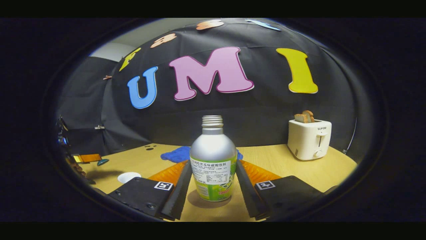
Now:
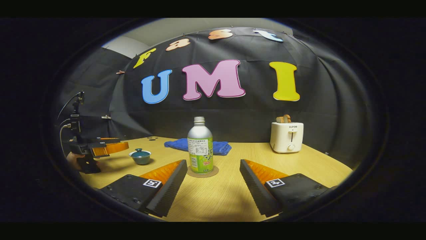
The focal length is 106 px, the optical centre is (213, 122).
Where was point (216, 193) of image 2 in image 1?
hidden
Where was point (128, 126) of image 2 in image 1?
[123, 134]
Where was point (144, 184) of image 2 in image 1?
on the gripper
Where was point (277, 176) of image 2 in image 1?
on the gripper
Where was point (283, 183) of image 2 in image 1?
on the gripper
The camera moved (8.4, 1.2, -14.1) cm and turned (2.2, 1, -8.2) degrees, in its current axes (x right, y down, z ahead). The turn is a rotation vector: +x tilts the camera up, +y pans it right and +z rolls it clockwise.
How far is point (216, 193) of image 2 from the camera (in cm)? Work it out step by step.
Same point in image 1: hidden, so can't triangulate
Depth ≈ 17.1 cm
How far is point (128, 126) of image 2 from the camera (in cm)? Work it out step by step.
Same point in image 1: (123, 134)
Lens distortion: too large to triangulate
Depth ≈ 62.6 cm
